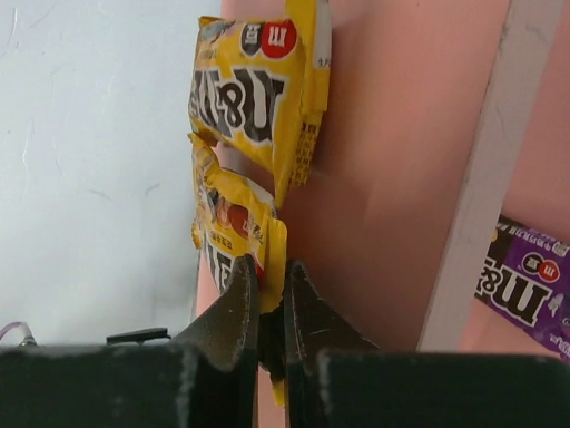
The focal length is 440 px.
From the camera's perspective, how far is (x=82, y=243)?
82.9 centimetres

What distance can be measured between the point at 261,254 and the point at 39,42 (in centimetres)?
68.3

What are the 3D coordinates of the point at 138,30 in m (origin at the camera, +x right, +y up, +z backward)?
(-0.236, 0.295, -0.694)

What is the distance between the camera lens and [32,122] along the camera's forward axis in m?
0.691

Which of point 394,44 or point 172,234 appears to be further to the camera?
point 172,234

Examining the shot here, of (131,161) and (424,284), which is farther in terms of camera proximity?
(131,161)

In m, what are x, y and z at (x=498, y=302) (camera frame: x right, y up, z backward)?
(0.124, -0.051, -0.253)

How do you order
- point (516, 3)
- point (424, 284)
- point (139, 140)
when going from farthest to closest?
point (139, 140) > point (424, 284) > point (516, 3)

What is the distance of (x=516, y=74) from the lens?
0.089 meters

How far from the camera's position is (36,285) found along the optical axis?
82.9 centimetres

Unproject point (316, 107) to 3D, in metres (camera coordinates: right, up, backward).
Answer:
(0.009, 0.030, -0.124)

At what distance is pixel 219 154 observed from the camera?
0.726 feet

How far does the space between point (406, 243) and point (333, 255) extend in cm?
3.4

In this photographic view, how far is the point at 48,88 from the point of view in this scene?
67.8 cm

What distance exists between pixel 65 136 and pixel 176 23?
10.43 inches

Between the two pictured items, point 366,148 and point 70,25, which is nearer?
point 366,148

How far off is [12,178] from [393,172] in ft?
2.557

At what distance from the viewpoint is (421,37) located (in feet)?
0.336

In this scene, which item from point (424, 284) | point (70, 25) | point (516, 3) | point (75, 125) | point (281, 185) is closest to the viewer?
point (516, 3)

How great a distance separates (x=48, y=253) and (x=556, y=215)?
82.7 centimetres

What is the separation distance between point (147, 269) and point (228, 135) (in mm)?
818

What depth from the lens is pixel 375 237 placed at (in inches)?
4.71

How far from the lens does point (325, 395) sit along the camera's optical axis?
3.3 centimetres
